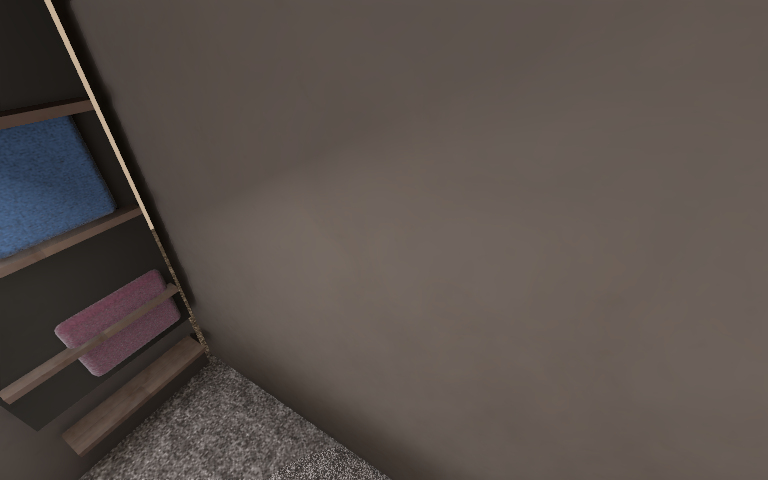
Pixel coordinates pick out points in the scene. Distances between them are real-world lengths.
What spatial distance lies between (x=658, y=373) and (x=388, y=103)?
29.86 inches

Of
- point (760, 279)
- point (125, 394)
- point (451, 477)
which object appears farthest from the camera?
point (125, 394)

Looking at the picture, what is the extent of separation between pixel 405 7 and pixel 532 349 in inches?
29.98

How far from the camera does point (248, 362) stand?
194.5 centimetres

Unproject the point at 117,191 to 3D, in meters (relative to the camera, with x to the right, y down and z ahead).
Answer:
(-1.003, -0.183, 1.236)

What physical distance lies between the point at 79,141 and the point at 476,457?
67.95 inches

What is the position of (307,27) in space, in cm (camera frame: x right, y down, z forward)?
(-15.0, -41.7, 64.5)

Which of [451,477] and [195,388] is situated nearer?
[451,477]

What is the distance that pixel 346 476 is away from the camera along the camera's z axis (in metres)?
1.759

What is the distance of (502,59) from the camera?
510mm

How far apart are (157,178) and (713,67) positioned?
1.578m

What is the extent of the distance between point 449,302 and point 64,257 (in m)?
1.344

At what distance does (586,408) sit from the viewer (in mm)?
800

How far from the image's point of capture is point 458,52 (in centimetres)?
53.5

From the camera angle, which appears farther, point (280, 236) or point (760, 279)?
point (280, 236)

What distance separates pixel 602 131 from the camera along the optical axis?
494 mm

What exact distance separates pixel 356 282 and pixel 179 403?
1742 millimetres

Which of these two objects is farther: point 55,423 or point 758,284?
point 55,423

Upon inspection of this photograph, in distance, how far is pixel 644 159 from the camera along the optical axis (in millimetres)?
486

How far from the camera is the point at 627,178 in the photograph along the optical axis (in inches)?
20.05

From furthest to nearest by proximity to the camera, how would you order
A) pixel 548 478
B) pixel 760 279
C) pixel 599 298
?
pixel 548 478 > pixel 599 298 > pixel 760 279

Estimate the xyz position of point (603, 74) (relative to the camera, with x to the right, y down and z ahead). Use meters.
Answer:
(0.307, -0.231, 0.459)

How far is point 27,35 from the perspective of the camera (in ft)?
2.961
